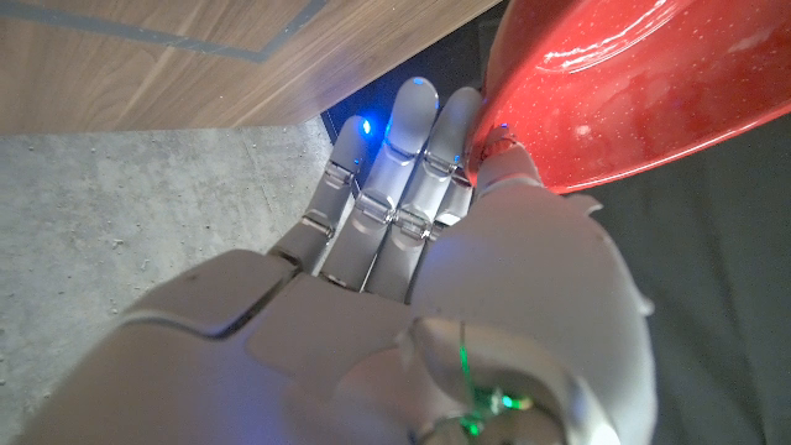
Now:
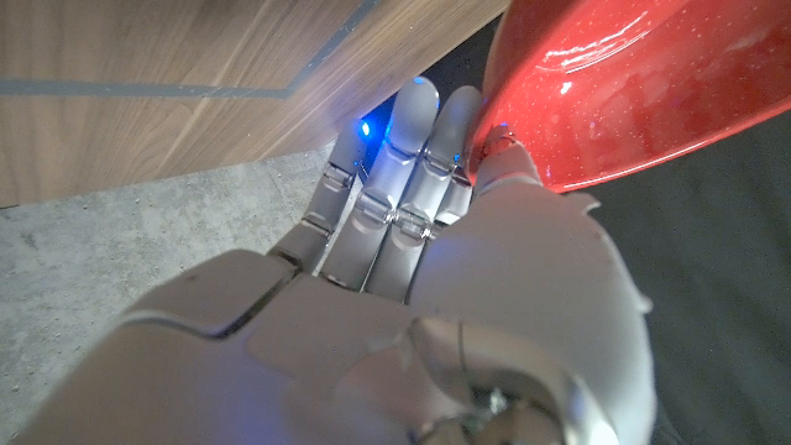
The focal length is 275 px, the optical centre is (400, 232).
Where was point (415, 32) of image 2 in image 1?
[399, 15]
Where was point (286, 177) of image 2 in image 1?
[261, 148]
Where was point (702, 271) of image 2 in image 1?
[646, 279]
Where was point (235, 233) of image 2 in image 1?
[200, 198]
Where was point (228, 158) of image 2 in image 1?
[198, 120]
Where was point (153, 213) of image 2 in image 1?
[111, 165]
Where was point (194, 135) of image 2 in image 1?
[159, 87]
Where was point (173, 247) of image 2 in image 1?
[130, 204]
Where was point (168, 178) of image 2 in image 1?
[130, 131]
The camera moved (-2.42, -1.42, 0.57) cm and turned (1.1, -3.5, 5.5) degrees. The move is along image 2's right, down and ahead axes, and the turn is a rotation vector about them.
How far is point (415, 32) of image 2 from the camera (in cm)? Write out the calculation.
Match in image 1: (399, 15)
Lens distortion: small, but non-square pixels can throw off triangulation
Depth by eye ≈ 34.7 cm
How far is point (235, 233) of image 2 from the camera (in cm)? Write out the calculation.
Match in image 1: (200, 198)
Lens distortion: small
With the camera's turn undone = (200, 198) rotated by (-1.1, 3.5, -5.5) degrees = (223, 222)
Disparity in x = 223 - 235 = -12 px
Pixels from centre = 223 - 400 = -177 px
Depth = (focal length · move right - pixels from centre · move ahead) / disparity = (275 · (-2.42) - (-177) · 0.57) / (-12) = (-665.5 - (-100.89)) / (-12) = -564.61 / (-12) = 47.1 cm
